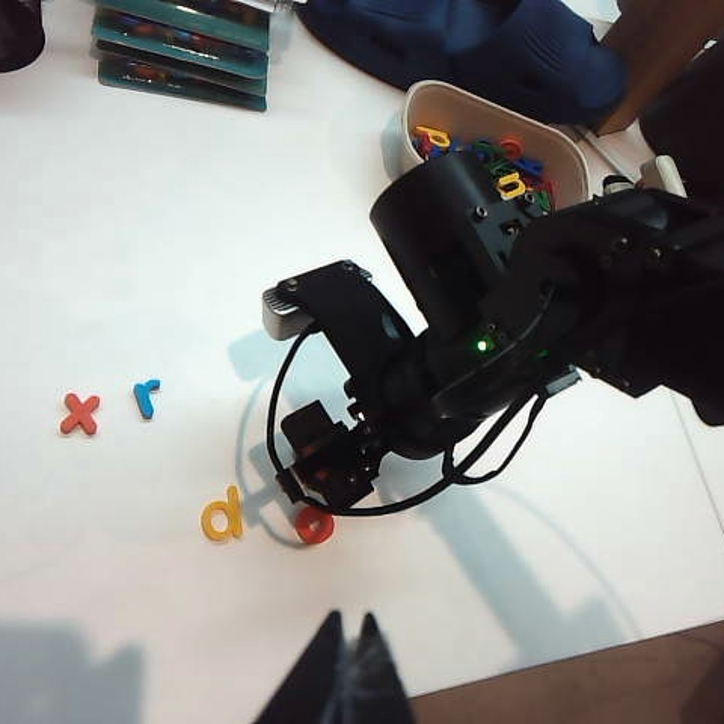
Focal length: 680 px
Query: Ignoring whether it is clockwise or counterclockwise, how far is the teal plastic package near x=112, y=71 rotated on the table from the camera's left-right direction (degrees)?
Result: 8 degrees.
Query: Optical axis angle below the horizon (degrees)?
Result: 57 degrees.
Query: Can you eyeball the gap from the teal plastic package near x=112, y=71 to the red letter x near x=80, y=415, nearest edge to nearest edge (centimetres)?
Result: 26 centimeters.
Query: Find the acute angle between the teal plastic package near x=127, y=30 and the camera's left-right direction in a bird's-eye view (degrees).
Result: 2 degrees.
